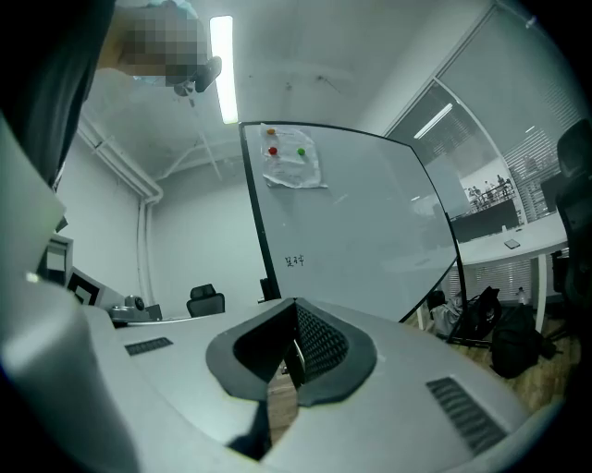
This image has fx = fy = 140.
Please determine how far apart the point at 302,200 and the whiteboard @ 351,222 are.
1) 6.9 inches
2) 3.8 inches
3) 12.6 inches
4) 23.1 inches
1) 6.9 inches
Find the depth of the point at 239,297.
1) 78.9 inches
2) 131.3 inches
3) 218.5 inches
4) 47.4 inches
1) 78.9 inches
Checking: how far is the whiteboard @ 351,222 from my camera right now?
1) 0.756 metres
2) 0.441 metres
2) 0.441 metres
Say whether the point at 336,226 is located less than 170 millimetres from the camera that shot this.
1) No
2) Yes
1) No
